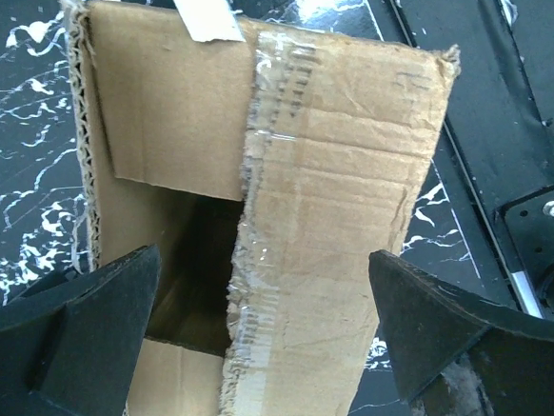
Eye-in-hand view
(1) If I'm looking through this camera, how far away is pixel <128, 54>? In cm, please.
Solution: Roughly 14.5 centimetres from the viewpoint.
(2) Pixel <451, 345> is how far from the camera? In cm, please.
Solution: 8.9 centimetres from the camera.
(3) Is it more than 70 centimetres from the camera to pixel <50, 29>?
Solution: no
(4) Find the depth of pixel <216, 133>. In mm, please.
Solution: That's 154 millimetres.
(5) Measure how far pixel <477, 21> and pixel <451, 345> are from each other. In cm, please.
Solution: ~27.3 centimetres
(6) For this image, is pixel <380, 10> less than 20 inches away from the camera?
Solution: yes
